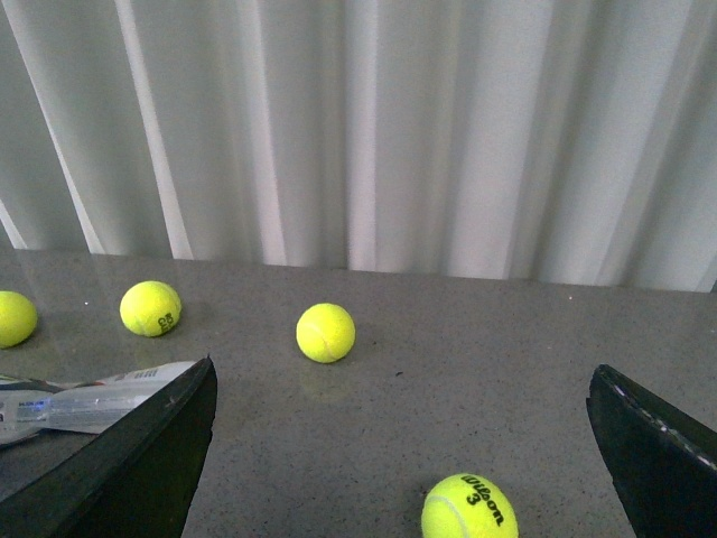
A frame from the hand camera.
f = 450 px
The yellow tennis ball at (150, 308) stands 6 centimetres high.
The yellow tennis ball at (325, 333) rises 6 centimetres from the work surface.
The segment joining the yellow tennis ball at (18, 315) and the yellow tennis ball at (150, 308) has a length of 16 centimetres.
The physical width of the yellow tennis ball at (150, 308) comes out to 7 centimetres.
